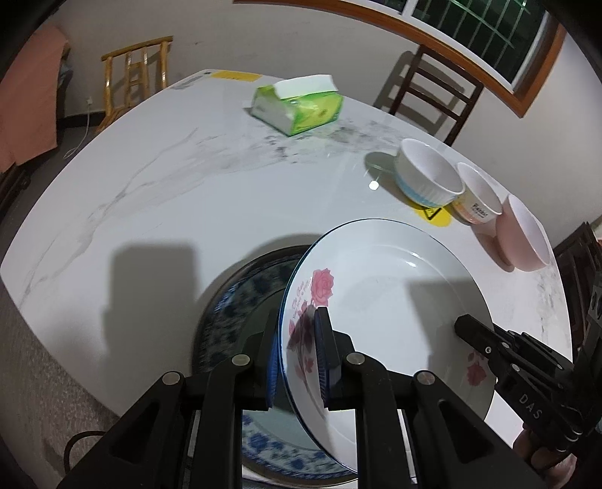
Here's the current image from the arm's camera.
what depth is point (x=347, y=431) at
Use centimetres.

about 9.6 cm

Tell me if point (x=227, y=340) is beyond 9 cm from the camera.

yes

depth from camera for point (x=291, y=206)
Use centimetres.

about 25.5 cm

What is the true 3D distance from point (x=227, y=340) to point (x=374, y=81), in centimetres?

about 117.2 cm

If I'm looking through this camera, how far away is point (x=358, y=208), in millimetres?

about 277 mm

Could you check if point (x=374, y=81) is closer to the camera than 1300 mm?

yes

